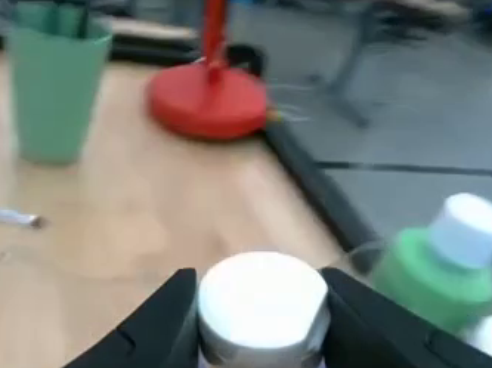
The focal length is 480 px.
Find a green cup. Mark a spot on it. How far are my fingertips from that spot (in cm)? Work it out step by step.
Where the fingertips would meet: pixel (255, 290), depth ~ 10.9 cm
Green cup: pixel (56, 58), depth ~ 37.7 cm
Forward = object depth - fingertip depth = 37.7 - 10.9 = 26.8 cm
Right of the fingertips ~ -13.0 cm
Down from the fingertips ~ -13.6 cm
Total distance = sqrt(forward**2 + right**2 + down**2) = sqrt(26.8**2 + (-13.0)**2 + (-13.6)**2) = 32.7 cm
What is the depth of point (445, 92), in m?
3.75
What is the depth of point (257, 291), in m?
0.10
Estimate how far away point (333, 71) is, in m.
3.49
